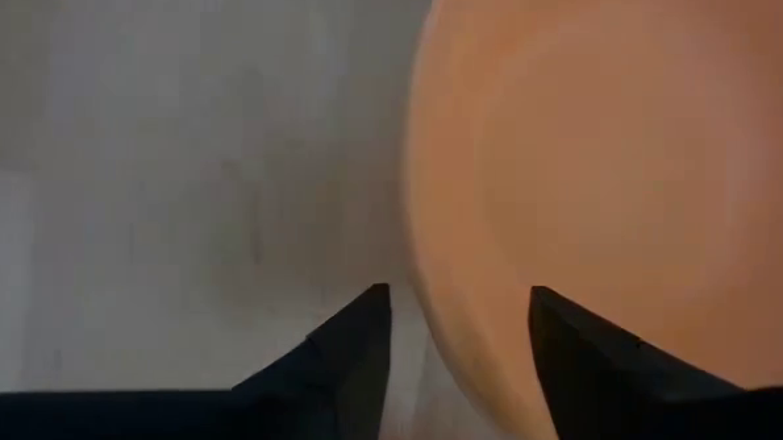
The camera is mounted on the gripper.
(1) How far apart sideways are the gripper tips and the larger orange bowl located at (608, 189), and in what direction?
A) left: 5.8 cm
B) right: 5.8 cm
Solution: B
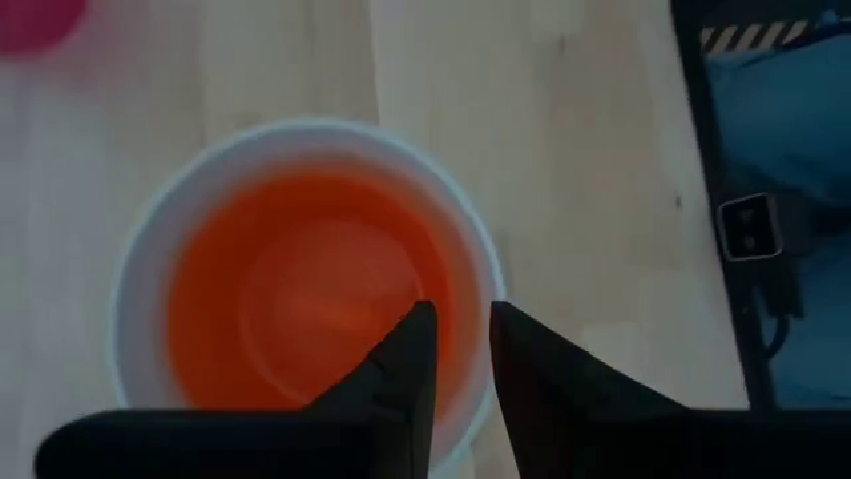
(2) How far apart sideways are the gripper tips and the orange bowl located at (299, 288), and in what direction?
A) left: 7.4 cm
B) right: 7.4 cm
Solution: A
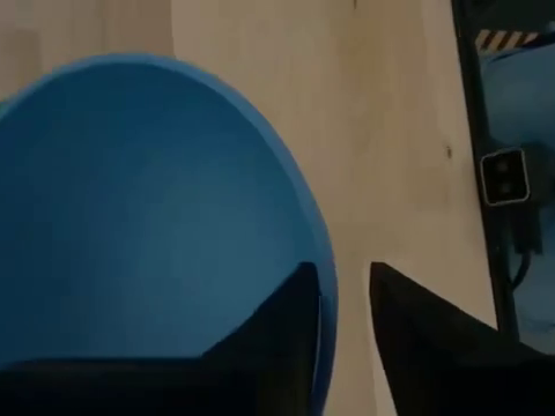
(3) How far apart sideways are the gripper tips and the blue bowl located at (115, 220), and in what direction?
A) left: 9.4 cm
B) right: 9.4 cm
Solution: A
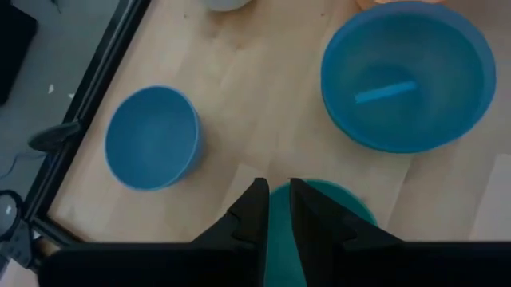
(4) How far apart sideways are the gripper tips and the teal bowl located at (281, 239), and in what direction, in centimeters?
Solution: Right: 2.0 cm.
